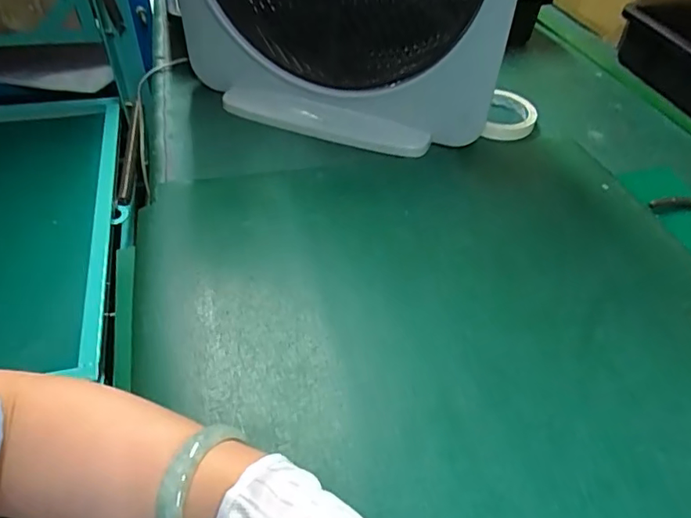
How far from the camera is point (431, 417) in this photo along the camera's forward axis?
0.373 m

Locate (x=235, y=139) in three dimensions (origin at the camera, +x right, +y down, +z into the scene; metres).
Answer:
(-0.121, -0.131, 0.575)

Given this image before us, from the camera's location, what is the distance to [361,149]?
1.941 feet

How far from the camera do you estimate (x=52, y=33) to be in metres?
0.720

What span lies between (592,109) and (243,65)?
0.449m

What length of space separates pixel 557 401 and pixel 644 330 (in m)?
0.117

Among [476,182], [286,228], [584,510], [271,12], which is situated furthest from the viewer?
[271,12]

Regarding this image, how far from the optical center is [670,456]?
35.3 centimetres

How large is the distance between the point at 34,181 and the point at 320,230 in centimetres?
61.7

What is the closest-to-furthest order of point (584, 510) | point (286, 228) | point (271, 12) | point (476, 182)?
point (584, 510), point (286, 228), point (476, 182), point (271, 12)

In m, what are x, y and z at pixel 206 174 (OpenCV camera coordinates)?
(-0.141, -0.085, 0.531)

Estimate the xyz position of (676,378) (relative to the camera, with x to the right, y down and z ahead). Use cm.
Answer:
(25.7, 9.3, 40.1)

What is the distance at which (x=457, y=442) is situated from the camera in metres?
0.361

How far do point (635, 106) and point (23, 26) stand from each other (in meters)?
0.816

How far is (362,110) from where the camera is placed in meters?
0.584

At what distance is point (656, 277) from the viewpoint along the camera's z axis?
19.05 inches

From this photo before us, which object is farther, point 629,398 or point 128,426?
point 629,398

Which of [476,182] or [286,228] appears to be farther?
[476,182]

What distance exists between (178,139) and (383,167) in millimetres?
230

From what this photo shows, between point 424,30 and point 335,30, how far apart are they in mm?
115

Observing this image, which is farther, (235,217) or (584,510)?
(235,217)

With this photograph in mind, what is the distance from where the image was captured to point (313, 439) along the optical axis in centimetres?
35.1

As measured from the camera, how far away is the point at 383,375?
39.4cm
